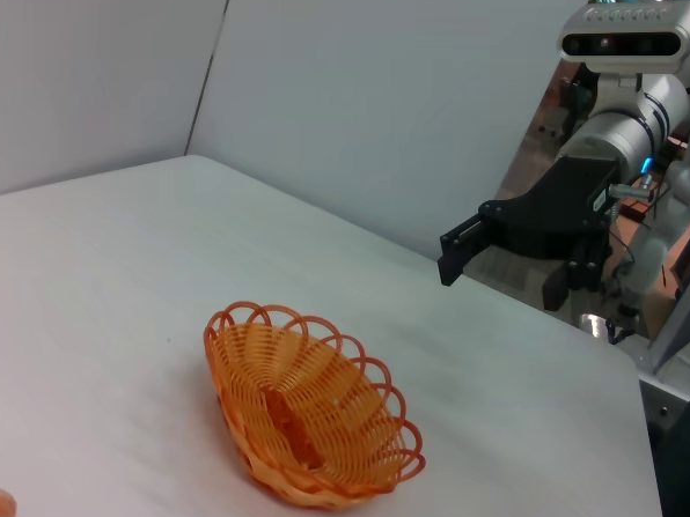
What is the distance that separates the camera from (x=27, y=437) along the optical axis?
363 millimetres

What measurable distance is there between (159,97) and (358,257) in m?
0.287

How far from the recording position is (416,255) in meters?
0.849

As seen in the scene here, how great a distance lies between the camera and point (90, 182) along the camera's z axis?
69.9 cm

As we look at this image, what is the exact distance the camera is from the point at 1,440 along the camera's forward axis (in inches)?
14.03

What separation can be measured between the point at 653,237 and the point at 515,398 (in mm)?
1712

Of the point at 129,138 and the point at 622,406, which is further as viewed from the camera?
the point at 129,138

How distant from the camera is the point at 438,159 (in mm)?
842

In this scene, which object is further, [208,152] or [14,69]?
[208,152]

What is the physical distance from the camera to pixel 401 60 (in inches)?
32.19

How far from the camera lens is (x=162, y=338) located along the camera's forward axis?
49.0 cm

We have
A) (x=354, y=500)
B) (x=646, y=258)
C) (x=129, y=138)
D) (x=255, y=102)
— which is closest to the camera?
(x=354, y=500)

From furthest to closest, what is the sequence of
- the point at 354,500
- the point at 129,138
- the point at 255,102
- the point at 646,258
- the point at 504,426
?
the point at 646,258, the point at 255,102, the point at 129,138, the point at 504,426, the point at 354,500

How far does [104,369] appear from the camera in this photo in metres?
0.437

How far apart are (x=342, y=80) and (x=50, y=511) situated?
2.065ft

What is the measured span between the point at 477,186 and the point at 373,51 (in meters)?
0.200

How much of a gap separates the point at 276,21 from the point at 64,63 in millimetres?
303

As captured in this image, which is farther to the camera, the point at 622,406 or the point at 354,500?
the point at 622,406

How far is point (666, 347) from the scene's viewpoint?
2105 mm

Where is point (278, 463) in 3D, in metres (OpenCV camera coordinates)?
(-0.035, 0.108, 0.371)

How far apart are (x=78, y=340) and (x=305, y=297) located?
0.223 m

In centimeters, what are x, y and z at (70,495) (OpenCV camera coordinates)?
(-13.2, 11.4, 33.9)

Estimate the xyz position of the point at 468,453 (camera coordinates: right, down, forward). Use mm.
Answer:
(86, 137, 495)
